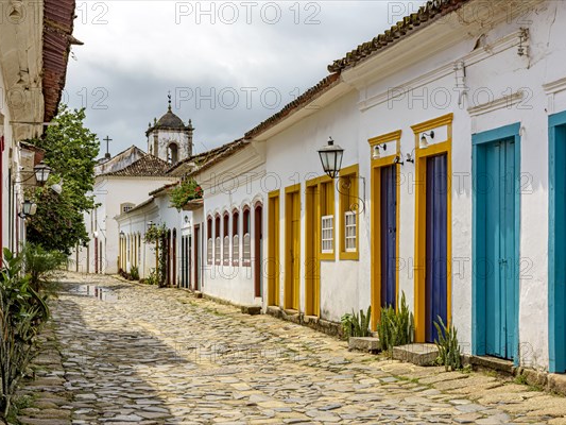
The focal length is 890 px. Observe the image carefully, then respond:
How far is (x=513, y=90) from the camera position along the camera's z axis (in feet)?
28.4

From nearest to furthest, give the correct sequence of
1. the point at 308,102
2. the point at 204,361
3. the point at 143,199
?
the point at 204,361 < the point at 308,102 < the point at 143,199

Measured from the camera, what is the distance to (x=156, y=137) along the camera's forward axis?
64.3 meters

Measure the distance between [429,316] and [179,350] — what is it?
394cm

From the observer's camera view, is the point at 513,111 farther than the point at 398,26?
No

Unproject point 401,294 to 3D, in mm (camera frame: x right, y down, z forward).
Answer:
(1511, 1045, 11366)

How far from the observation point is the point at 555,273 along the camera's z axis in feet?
25.8

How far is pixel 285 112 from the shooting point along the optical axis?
1602 centimetres

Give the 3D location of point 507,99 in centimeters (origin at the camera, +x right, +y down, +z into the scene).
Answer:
(219, -111, 875)

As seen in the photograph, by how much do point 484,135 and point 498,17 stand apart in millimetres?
1200

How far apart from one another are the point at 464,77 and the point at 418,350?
3119 millimetres

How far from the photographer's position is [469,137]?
9.56 meters

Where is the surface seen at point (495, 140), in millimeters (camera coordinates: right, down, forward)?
(2175, -734, 9165)

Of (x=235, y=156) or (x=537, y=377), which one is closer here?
(x=537, y=377)

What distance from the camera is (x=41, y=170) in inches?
728

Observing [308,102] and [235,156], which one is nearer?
[308,102]

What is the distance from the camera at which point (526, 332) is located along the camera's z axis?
8.35 m

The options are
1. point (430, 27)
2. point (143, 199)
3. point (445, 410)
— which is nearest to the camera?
point (445, 410)

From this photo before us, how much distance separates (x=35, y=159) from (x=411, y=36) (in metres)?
12.6

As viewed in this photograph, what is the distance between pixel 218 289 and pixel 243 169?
14.6 ft

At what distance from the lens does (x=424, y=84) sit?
10718 mm

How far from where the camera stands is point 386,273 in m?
12.1

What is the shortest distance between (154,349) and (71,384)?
3671mm
